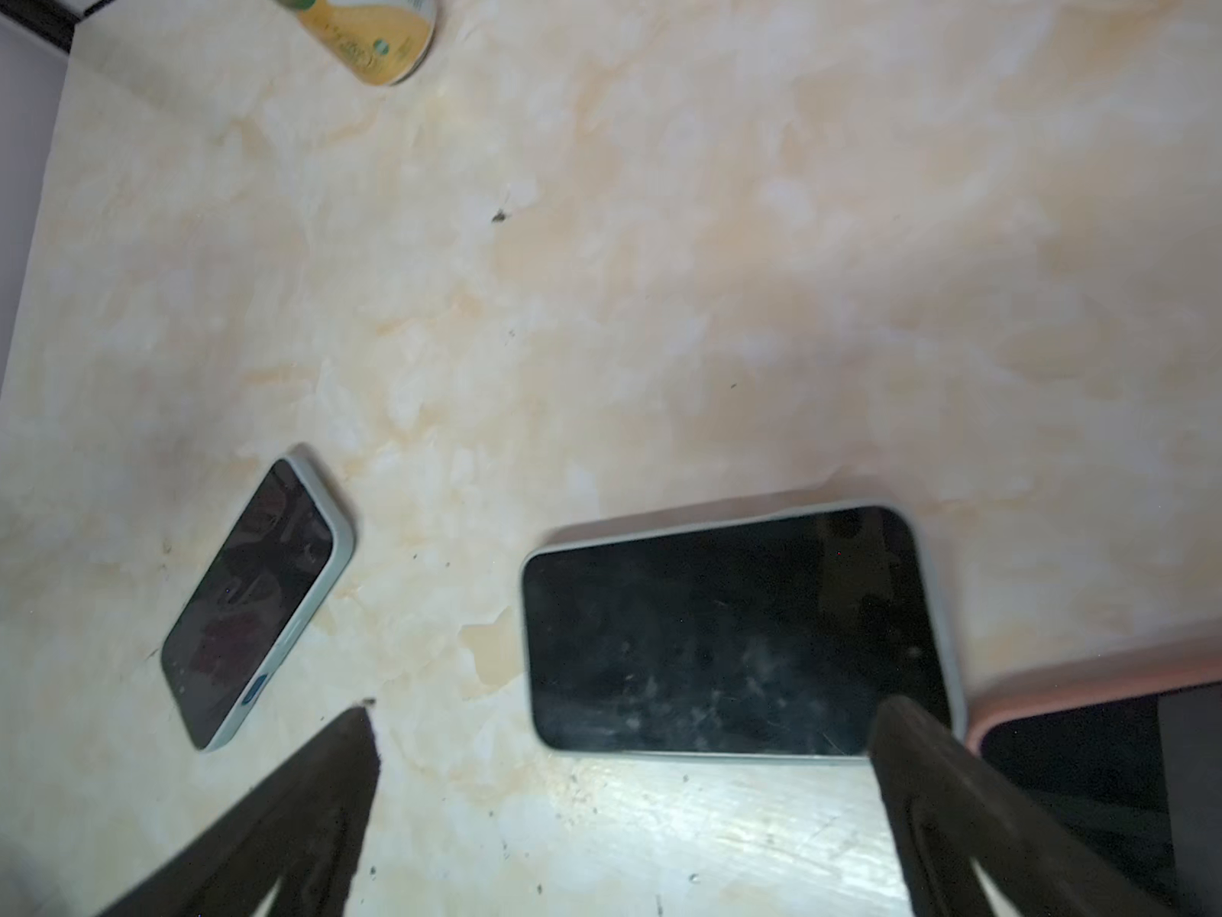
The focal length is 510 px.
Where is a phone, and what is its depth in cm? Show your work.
Position in the image: (286, 552)
Edges: (182, 717), (325, 487)
Size in the image = sqrt((325 - 182)^2 + (717 - 487)^2) = 271 px
Real size ≈ 15.2 cm
Depth = focal length * real size / size in the image = 510 * 15.2 / 271 = 28.6 cm
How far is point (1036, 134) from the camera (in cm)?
17.2
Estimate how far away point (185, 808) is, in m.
0.291
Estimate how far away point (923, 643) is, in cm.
15.3
